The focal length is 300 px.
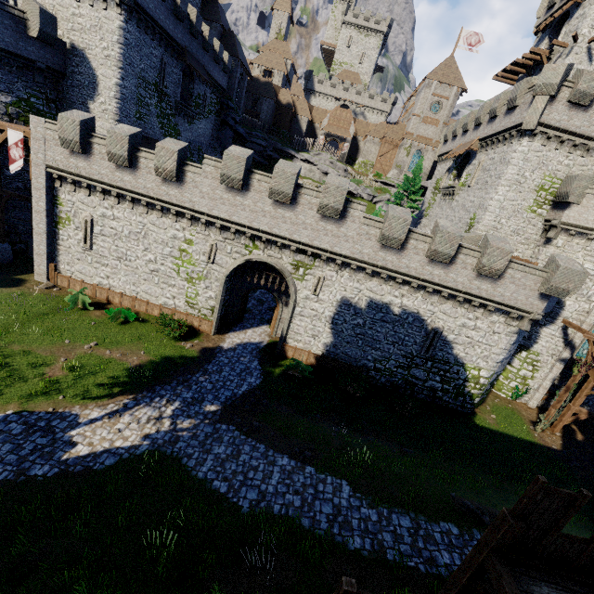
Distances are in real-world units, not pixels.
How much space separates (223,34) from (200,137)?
16215 millimetres

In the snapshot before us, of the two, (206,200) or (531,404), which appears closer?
(206,200)

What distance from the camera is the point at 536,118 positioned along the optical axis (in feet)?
69.5

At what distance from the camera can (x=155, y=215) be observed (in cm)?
1953

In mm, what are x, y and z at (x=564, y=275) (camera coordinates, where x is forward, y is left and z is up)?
(16781, -15129, 1232)

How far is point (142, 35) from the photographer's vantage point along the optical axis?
2344 centimetres

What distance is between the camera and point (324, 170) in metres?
52.0

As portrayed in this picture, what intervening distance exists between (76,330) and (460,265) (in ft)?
77.0

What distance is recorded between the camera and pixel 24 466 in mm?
10453

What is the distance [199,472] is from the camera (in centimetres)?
1173

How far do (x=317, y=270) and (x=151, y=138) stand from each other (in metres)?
22.0

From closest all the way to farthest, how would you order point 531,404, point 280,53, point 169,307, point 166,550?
point 166,550
point 169,307
point 531,404
point 280,53

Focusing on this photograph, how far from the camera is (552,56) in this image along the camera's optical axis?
102 ft

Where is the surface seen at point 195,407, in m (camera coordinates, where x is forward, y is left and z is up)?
(14.99, 5.13, -5.60)

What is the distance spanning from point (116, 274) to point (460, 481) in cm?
2427

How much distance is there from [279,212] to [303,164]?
3875 cm

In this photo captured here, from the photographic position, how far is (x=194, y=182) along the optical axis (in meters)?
18.1

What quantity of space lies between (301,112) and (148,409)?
5970 centimetres

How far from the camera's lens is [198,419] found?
1440 centimetres

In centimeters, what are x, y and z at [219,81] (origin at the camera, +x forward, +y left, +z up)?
(3694, 964, 2684)

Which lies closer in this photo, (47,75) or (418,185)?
(47,75)

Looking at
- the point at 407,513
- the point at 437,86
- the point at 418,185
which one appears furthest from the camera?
the point at 437,86

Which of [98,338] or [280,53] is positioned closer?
[98,338]
